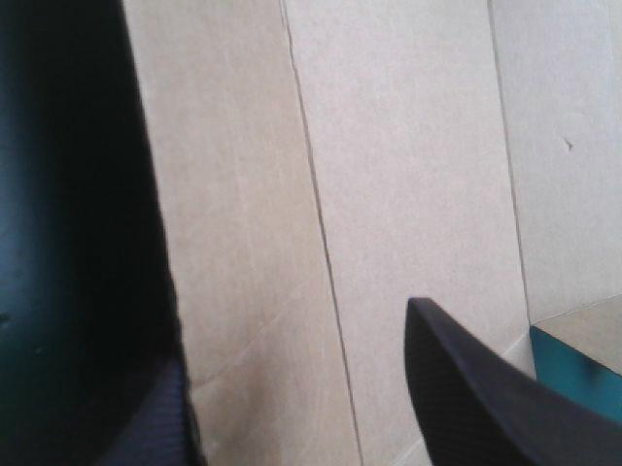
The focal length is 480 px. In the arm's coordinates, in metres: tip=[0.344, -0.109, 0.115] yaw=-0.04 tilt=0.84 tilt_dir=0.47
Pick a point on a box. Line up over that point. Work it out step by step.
Box: pixel (389, 146)
Spot straight below the gripper: (215, 313)
Offset right in the picture ≈ 0.099 m
Offset up in the picture ≈ 0.061 m
Picture right, in the arm's axes = (cos(yaw), sin(yaw)) = (cos(-0.04), sin(-0.04)) = (0.999, -0.040)
Picture up, in the arm's axes = (-sin(yaw), cos(yaw)) = (0.040, 0.999)
Move = offset right * picture right + offset up * picture up = 0.099 * (0.999, -0.040) + 0.061 * (0.040, 0.999) = (0.101, 0.057) m
Goal = tip + move = (0.344, -0.109) + (0.101, 0.057) = (0.445, -0.052) m
Distance to move = sqrt(0.101^2 + 0.057^2) = 0.116 m
Lined up to begin with (within 0.02 m)? 0.116 >= 0.02, so no
